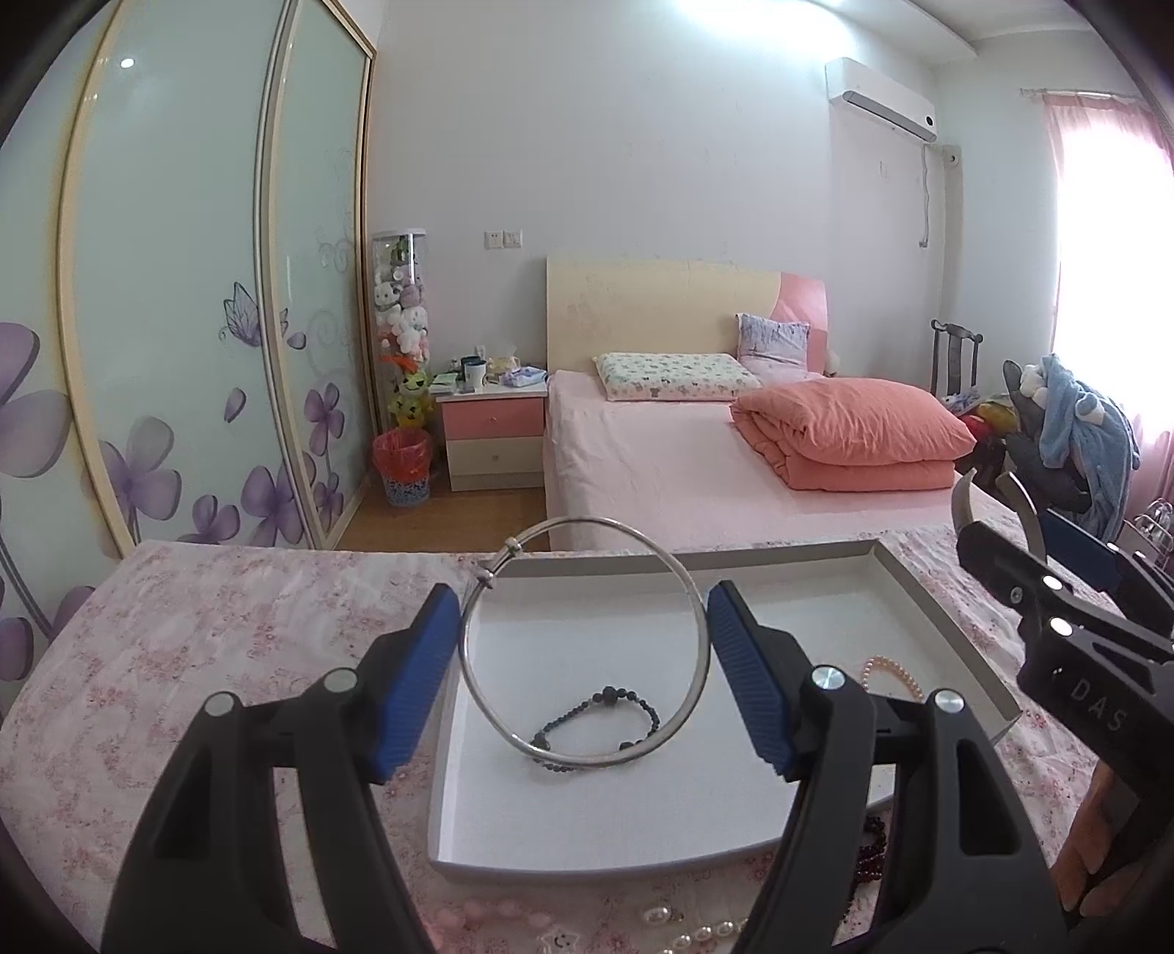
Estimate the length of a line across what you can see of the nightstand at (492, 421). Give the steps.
Real span ≈ 46.4 cm
Edge pixels: (490, 384), (496, 488)
Apparent span = √((496 − 490)² + (488 − 384)²) = 104 px
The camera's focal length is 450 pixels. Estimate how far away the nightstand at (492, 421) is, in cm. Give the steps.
Distance from the camera = focal length × real span / apparent span = 450 × 46.4 / 104 = 200.8 cm
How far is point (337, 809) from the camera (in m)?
0.042
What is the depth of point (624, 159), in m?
1.768
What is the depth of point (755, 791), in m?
0.177
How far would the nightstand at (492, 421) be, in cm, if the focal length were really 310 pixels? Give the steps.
Distance from the camera = focal length × real span / apparent span = 310 × 46.4 / 104 = 138.3 cm
